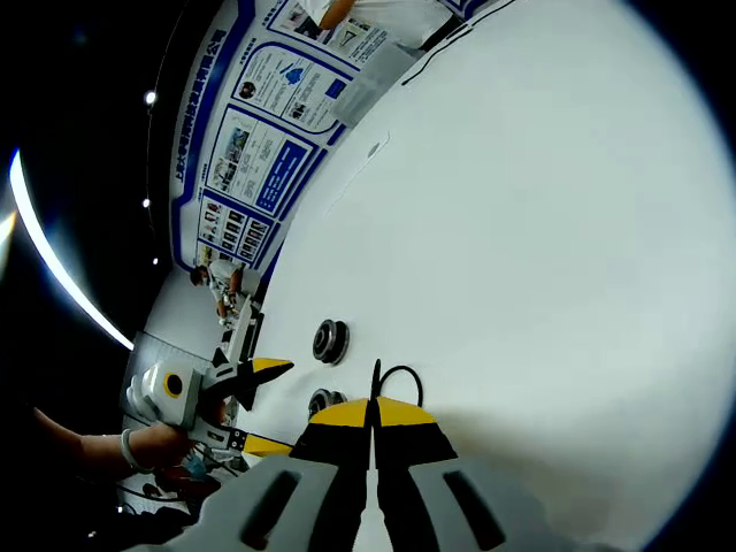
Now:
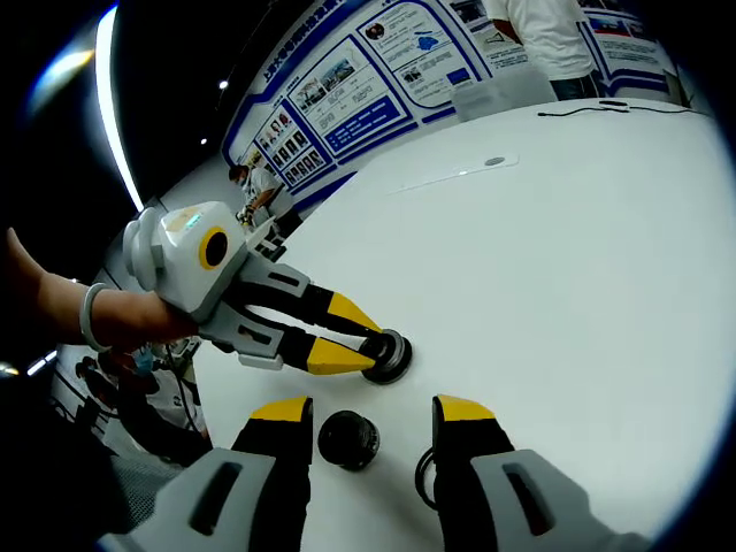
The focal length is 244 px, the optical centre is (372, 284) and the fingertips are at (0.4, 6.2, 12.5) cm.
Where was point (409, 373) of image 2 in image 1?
[349, 352]
